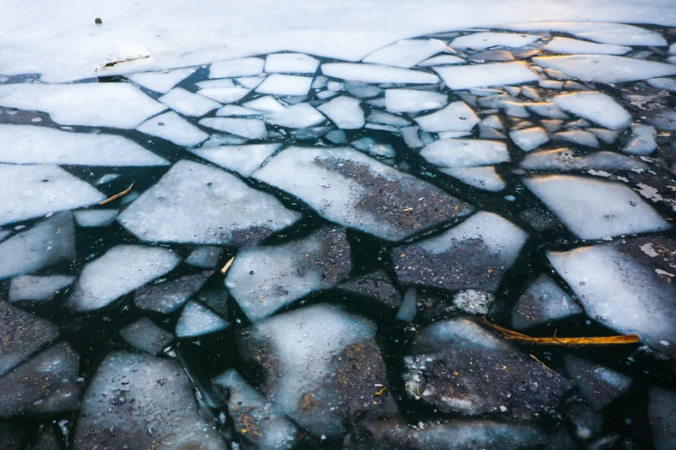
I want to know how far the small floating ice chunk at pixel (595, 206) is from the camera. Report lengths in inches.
It's 70.7in away.
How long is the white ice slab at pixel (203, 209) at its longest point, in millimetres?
Looks like 486mm.
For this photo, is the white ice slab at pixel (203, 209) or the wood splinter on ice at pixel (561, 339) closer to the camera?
The wood splinter on ice, I think.
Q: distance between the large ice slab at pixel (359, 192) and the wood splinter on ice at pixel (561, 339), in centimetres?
I'd say 69.8cm.
